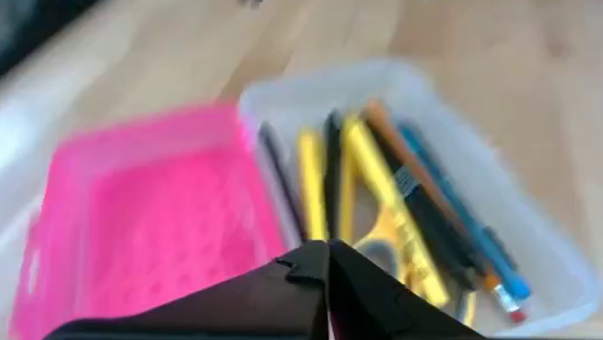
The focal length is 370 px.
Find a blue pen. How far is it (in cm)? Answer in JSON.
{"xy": [486, 245], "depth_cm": 20.9}
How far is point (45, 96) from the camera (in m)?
0.361
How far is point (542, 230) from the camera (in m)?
0.227
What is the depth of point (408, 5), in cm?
42.9
